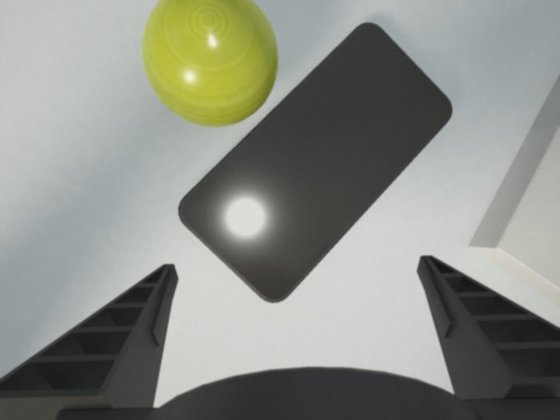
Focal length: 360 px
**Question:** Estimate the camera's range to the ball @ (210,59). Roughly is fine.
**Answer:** I'd say 0.13 meters.

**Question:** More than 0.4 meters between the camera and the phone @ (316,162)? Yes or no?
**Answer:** no

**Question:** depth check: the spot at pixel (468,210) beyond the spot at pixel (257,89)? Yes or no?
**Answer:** yes

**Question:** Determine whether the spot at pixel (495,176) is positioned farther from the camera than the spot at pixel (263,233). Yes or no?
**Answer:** yes

